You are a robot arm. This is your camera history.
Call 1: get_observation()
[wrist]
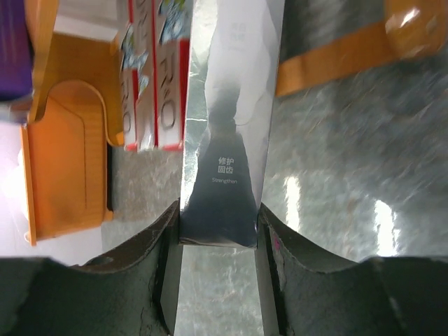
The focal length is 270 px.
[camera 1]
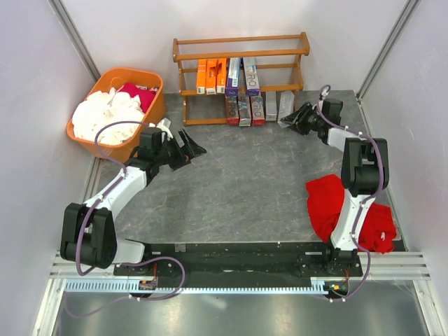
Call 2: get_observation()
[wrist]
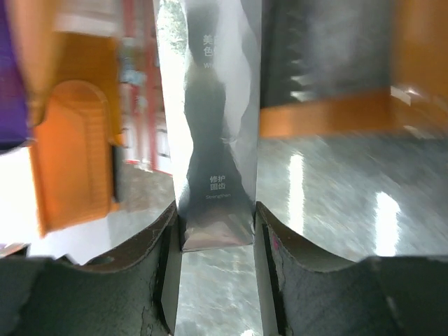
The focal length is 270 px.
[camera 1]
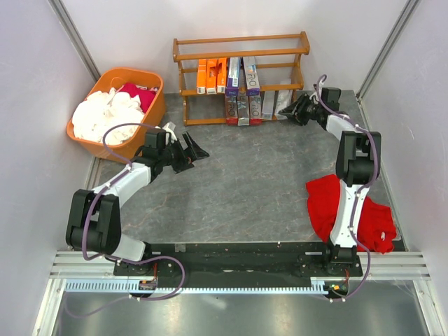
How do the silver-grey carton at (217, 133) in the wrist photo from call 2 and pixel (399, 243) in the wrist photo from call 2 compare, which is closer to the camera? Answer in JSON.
{"result": "silver-grey carton at (217, 133) in the wrist photo from call 2"}
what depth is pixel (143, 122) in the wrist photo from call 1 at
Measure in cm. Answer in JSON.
{"result_cm": 27.6}
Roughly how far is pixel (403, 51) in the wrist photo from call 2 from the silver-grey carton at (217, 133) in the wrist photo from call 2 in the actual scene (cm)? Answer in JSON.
{"result_cm": 9.7}
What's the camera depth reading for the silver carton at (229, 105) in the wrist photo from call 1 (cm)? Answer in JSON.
{"result_cm": 11.1}
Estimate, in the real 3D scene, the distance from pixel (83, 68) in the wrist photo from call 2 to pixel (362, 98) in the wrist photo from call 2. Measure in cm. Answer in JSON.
{"result_cm": 46.2}
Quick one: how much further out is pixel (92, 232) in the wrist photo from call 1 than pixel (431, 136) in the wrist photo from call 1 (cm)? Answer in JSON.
{"result_cm": 70.5}
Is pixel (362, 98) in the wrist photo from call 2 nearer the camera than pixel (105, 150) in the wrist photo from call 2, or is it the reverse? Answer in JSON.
{"result": "pixel (362, 98) in the wrist photo from call 2"}
